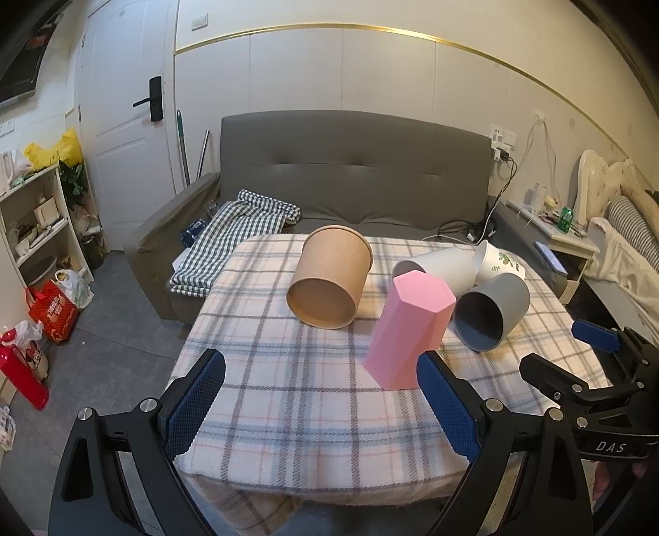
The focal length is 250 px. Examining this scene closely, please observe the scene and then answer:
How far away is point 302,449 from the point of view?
6.62 inches

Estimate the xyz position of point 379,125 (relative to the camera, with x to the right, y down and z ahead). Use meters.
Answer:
(0.229, -0.600, 0.820)

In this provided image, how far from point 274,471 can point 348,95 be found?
114.6 cm

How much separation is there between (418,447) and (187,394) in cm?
18.5

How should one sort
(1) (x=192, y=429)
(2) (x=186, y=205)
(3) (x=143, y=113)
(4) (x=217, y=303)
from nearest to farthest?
(1) (x=192, y=429)
(4) (x=217, y=303)
(2) (x=186, y=205)
(3) (x=143, y=113)

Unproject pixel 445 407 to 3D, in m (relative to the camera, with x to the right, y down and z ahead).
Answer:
(0.047, 0.047, 0.078)

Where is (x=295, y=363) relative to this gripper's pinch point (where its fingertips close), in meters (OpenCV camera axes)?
(-0.023, 0.045, 0.107)

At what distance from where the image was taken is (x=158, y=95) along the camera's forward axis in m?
0.81

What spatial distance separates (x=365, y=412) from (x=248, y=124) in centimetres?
105.6

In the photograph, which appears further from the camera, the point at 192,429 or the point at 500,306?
the point at 500,306

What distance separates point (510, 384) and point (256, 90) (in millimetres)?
1226

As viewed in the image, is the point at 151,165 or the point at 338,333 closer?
the point at 338,333

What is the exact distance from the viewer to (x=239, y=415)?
189 mm

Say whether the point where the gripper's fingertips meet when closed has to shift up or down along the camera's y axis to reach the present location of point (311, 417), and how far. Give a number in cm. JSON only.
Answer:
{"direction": "down", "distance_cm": 7.9}

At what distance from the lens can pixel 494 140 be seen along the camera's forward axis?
82.5 centimetres

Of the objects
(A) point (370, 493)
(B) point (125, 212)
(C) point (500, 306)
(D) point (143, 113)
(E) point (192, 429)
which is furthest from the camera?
(B) point (125, 212)

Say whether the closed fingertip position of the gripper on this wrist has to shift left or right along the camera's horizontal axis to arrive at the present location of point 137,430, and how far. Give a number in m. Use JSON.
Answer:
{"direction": "left", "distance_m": 0.054}

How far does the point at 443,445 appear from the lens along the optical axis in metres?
0.16

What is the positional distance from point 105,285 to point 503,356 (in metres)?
1.76

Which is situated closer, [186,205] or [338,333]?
[338,333]

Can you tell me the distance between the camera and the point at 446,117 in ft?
2.71

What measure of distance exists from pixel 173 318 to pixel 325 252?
2.483 ft

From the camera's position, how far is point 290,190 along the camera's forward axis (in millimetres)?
968

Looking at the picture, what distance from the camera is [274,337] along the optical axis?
26.4cm

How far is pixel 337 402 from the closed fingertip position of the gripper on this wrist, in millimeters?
103

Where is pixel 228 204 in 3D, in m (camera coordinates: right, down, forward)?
(-0.331, -0.283, 0.856)

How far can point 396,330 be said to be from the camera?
0.18 m
